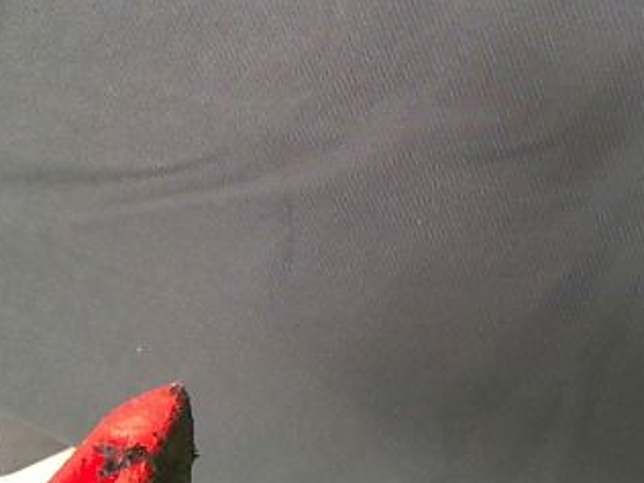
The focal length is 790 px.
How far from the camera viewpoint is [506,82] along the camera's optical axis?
17.2 cm

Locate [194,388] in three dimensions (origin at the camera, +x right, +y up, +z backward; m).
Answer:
(-0.033, -0.039, -0.212)

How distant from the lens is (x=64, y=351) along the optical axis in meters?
0.211

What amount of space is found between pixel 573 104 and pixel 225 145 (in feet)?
0.262

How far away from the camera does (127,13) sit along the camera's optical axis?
0.174 meters

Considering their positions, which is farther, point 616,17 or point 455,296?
point 455,296

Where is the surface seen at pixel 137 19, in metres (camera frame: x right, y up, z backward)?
(-0.040, 0.049, -0.174)

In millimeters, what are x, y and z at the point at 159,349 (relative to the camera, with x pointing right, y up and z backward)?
(-42, -28, -208)

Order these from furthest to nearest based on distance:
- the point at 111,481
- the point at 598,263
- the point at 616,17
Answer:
the point at 598,263, the point at 616,17, the point at 111,481

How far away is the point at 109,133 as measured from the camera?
0.609 feet

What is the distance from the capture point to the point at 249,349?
20.6cm

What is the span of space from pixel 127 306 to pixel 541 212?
10.6 centimetres

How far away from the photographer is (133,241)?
196 millimetres

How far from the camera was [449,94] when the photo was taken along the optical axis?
0.571 ft

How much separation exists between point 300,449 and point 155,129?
0.095 m

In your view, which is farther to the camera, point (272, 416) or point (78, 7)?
point (272, 416)

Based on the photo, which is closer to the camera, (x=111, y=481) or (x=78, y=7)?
(x=111, y=481)

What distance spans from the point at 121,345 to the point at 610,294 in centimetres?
12.5

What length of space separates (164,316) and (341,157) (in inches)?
2.48

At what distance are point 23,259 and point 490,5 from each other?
0.422 feet

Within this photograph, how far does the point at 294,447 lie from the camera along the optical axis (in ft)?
0.711

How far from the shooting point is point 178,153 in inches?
7.33

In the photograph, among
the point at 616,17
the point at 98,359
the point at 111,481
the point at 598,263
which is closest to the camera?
the point at 111,481
